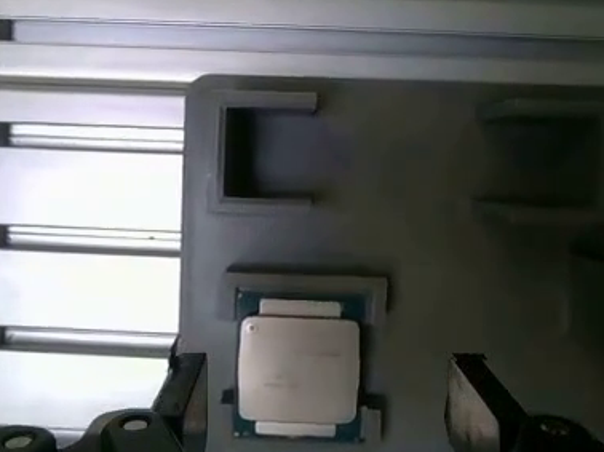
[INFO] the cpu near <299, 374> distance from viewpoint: 226 millimetres.
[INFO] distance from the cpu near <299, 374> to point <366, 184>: 72 millimetres.
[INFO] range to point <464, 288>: 238 millimetres.
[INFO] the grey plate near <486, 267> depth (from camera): 237 millimetres.
